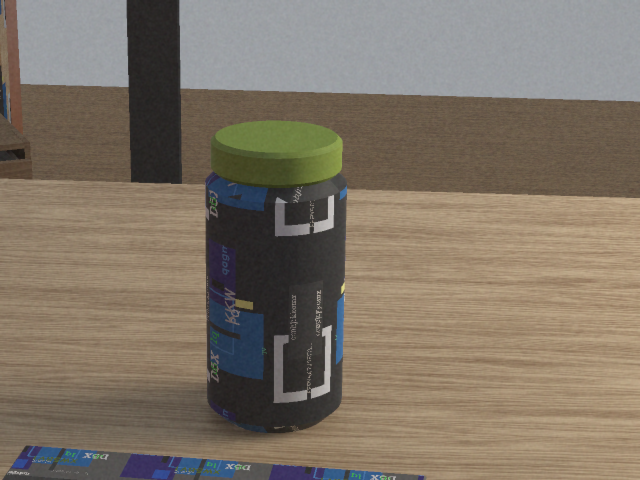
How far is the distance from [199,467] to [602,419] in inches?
8.33

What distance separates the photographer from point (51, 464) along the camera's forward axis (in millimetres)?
520

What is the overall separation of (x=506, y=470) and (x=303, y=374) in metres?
0.094

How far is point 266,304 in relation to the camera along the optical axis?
1.974 feet

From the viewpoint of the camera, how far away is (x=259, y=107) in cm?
475.6

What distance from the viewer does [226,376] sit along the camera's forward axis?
2.037 feet

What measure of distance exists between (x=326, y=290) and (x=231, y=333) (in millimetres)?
44

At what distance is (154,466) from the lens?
1.705ft

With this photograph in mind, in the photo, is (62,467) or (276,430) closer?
(62,467)

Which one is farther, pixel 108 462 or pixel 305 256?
pixel 305 256

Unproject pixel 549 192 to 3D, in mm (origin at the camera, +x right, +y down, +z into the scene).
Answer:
(622, -129, 3917)

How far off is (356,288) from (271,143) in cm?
21.2

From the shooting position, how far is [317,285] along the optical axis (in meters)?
0.605

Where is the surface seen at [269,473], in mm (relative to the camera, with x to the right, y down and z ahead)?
(-18, 83, 516)

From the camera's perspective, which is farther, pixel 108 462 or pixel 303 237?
pixel 303 237

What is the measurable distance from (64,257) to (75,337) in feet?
0.391

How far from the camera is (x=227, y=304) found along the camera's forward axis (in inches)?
23.99

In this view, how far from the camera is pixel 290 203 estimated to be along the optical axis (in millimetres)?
588

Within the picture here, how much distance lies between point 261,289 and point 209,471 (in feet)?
0.344

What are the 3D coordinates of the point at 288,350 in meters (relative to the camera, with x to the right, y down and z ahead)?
(-0.013, 0.047, 0.609)

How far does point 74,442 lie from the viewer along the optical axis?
616 millimetres
